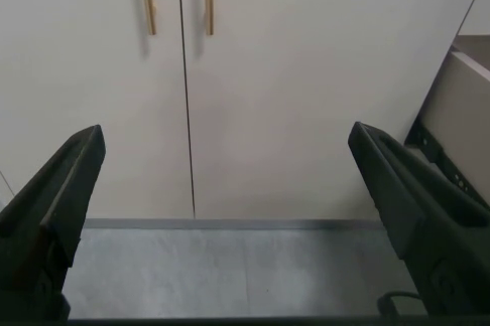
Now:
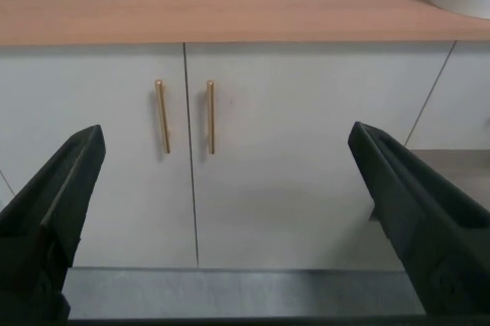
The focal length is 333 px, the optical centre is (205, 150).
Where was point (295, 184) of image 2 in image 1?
[314, 93]
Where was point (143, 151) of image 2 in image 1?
[123, 38]
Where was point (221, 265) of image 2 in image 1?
[221, 214]
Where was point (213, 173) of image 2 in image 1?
[211, 75]
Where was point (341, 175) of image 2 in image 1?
[371, 78]
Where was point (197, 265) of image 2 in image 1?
[193, 216]
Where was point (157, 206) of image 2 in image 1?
[144, 127]
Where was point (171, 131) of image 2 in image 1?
[158, 5]
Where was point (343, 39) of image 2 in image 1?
out of view
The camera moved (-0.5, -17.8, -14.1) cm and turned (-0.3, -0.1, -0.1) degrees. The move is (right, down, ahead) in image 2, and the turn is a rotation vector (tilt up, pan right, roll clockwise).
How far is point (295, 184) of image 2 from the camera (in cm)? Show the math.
In image 1: (314, 93)
Lens distortion: small
Corrected for the turn = (314, 93) rotated by (0.3, 0.1, 0.1) degrees = (315, 91)
Disparity in y = 91 − 184 = -93 px
Pixels from centre = 91 − 150 = -59 px
Depth = (focal length × move down − pixels from centre × move ahead) / disparity = (333 × (-17.8) − (-59) × (-14.1)) / (-93) = (-5927.4 − 831.9) / (-93) = -6759.3 / (-93) = 72.7 cm
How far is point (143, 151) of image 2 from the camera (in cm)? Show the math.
In image 1: (123, 38)
Lens distortion: small
Corrected for the turn = (123, 38) rotated by (0.3, 0.1, 0.1) degrees = (124, 36)
Disparity in y = 36 − 151 = -115 px
Pixels from centre = 36 − 150 = -114 px
Depth = (focal length × move down − pixels from centre × move ahead) / disparity = (333 × (-17.8) − (-114) × (-14.1)) / (-115) = (-5927.4 − 1607.4) / (-115) = -7534.8 / (-115) = 65.5 cm
